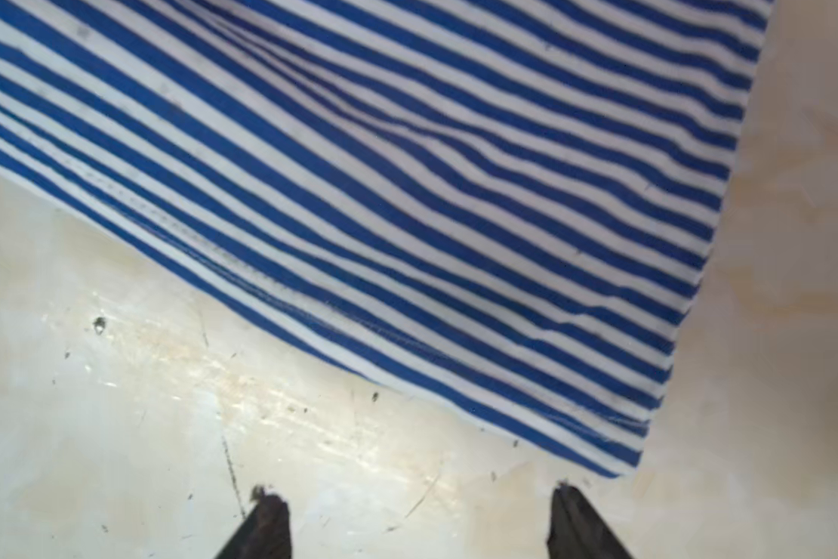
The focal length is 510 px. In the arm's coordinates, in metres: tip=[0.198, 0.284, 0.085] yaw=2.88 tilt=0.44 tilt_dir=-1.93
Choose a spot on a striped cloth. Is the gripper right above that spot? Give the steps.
Striped cloth: pixel (365, 44)
Where the gripper would land: (403, 387)
Error right in the image ≈ -0.012 m
Error up in the image ≈ 0.102 m
Image right, in the arm's axes = (cos(yaw), sin(yaw)) = (cos(2.88), sin(2.88)) = (-0.966, 0.259)
Image up, in the arm's axes = (-sin(yaw), cos(yaw)) = (-0.259, -0.966)
Move = error right × image right + error up × image up = -0.012 × (-0.966, 0.259) + 0.102 × (-0.259, -0.966) = (-0.015, -0.102) m
New position = tip + move = (0.198, 0.284) + (-0.015, -0.102) = (0.183, 0.182) m
Distance to move = √((-0.015)² + (-0.102)²) = 0.103 m
Lined up (within 0.02 m)? 0.103 ≥ 0.02, so no
